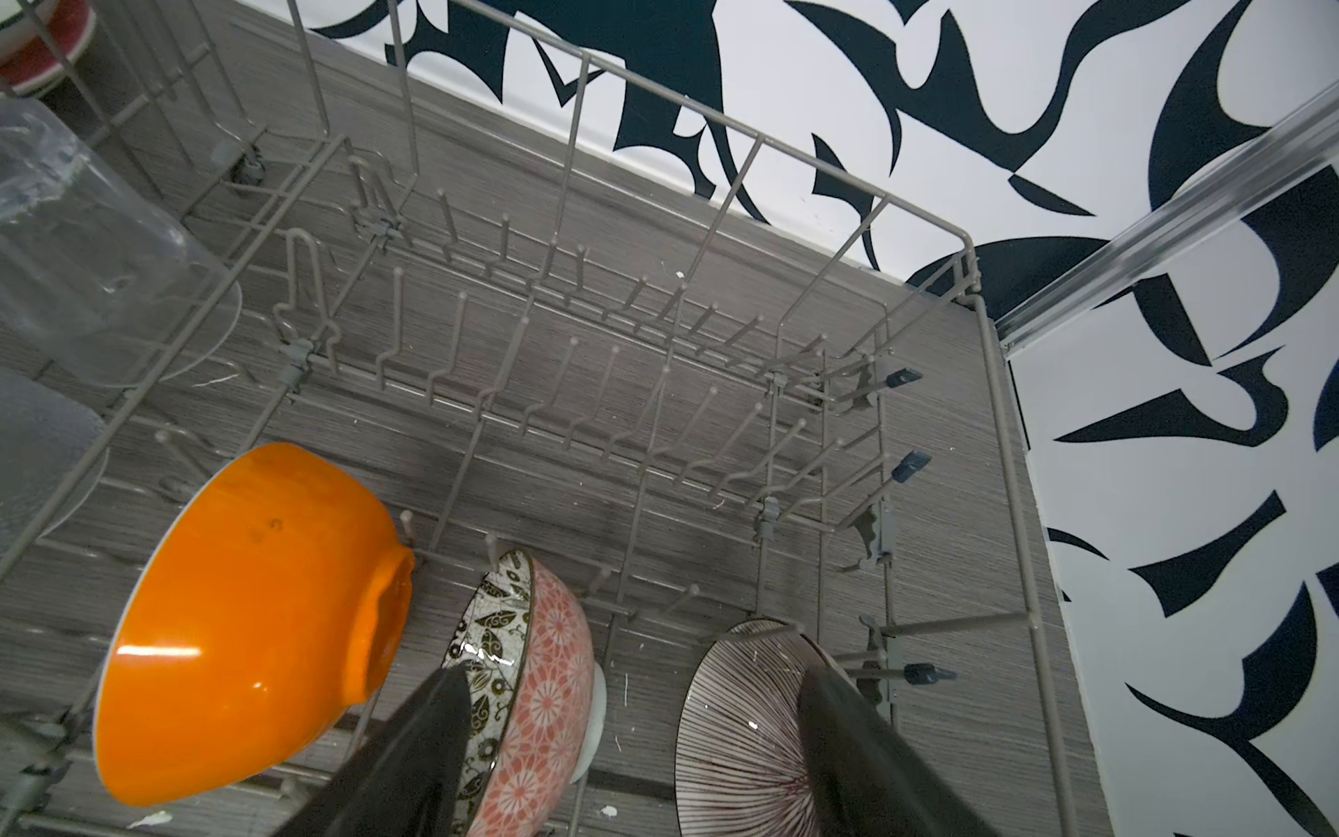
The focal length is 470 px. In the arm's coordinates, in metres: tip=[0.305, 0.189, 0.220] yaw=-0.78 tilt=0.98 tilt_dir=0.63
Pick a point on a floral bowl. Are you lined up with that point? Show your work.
Floral bowl: at (535, 674)
Going straight down, the gripper lands at: (587, 693)
Error right in the image ≈ -0.020 m
Error up in the image ≈ 0.005 m
Image right, in the arm's axes = (cos(yaw), sin(yaw)) = (cos(-0.78), sin(-0.78)) = (0.711, -0.703)
Image up, in the arm's axes = (-sin(yaw), cos(yaw)) = (0.703, 0.711)
Move = error right × image right + error up × image up = -0.020 × (0.711, -0.703) + 0.005 × (0.703, 0.711) = (-0.011, 0.018) m
New position = tip + move = (0.305, 0.189) + (-0.011, 0.018) = (0.294, 0.207) m
Distance to move = √((-0.011)² + 0.018²) = 0.021 m
Lined up (within 0.02 m)? 0.021 ≥ 0.02, so no
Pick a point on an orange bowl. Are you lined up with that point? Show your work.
Orange bowl: at (245, 622)
Going straight down, the gripper lands at: (587, 693)
Error right in the image ≈ -0.106 m
Error up in the image ≈ 0.016 m
Image right, in the arm's axes = (cos(yaw), sin(yaw)) = (cos(-0.78), sin(-0.78)) = (0.711, -0.703)
Image up, in the arm's axes = (-sin(yaw), cos(yaw)) = (0.703, 0.711)
Move = error right × image right + error up × image up = -0.106 × (0.711, -0.703) + 0.016 × (0.703, 0.711) = (-0.064, 0.086) m
New position = tip + move = (0.305, 0.189) + (-0.064, 0.086) = (0.241, 0.275) m
Distance to move = √((-0.064)² + 0.086²) = 0.107 m
Lined up (within 0.02 m)? 0.107 ≥ 0.02, so no
